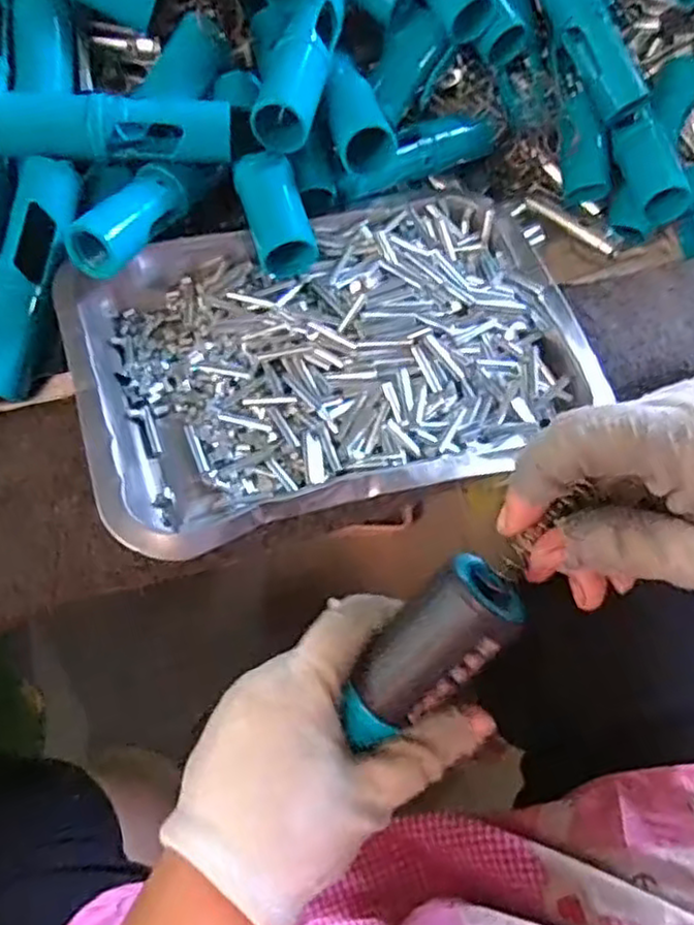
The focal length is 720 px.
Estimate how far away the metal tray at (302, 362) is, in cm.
37.5
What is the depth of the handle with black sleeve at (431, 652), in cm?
25.9
